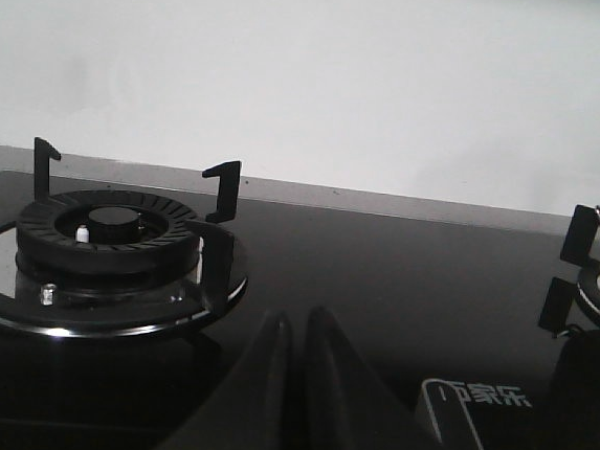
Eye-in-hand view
Query: If I'm looking through this camera, how far away is the surface at (237, 9)?
Result: Roughly 53.4 cm
Query: What is the distance between the camera and the surface at (34, 424)?
Result: Roughly 21.8 cm
Query: In this image, which is closer: the surface at (327, 87) or the surface at (534, 444)?
Result: The surface at (534, 444)
Query: The surface at (16, 307) — depth?
Result: Roughly 27.6 cm
Query: Can you measure the surface at (534, 444) to the surface at (207, 288)?
Result: Roughly 17.7 cm
